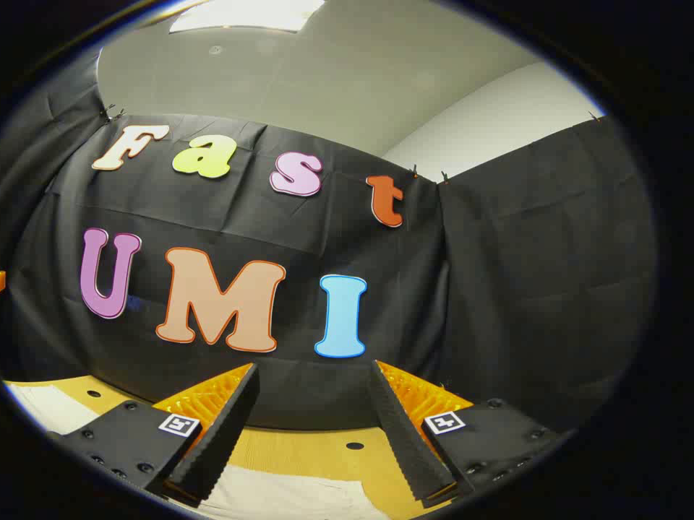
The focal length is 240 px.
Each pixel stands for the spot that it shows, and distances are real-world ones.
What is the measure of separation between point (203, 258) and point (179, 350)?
317 mm

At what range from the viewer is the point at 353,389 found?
0.64 meters

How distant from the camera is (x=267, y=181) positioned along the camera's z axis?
2.237 ft

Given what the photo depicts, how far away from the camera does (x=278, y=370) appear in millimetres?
568

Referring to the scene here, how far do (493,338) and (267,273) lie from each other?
85.8 centimetres

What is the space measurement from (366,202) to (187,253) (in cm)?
63.8

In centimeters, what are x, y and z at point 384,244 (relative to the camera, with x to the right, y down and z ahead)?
(13.8, -6.5, 84.3)

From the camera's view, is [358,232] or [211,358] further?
[358,232]

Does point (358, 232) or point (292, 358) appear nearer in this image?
point (292, 358)

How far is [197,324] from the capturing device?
50.3cm

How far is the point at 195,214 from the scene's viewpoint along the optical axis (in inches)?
21.84

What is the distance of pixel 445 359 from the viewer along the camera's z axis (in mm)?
837

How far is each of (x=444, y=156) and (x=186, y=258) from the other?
1593 mm

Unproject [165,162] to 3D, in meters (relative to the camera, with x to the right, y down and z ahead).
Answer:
(-0.581, -0.381, 0.521)

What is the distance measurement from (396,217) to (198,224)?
0.71 meters

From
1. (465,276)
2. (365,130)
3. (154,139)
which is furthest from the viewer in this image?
(365,130)

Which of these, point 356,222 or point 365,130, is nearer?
point 356,222

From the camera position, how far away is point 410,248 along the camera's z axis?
0.90 m

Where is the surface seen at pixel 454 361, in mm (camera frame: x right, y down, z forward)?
(462, 465, 804)

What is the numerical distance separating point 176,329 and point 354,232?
65.3 cm

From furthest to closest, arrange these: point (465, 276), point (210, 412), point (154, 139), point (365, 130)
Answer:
point (365, 130) > point (465, 276) > point (154, 139) > point (210, 412)

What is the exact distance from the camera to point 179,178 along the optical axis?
54.4cm

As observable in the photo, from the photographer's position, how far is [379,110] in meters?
1.55
